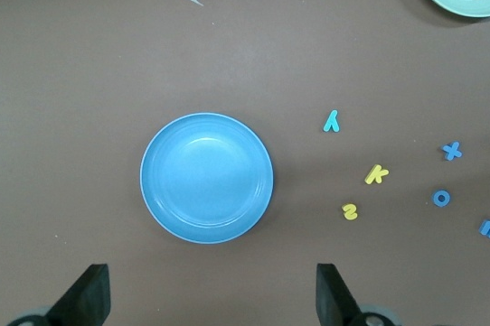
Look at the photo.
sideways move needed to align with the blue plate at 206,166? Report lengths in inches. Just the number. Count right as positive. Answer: -1.4
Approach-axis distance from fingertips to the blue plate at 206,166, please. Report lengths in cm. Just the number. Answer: 37.2
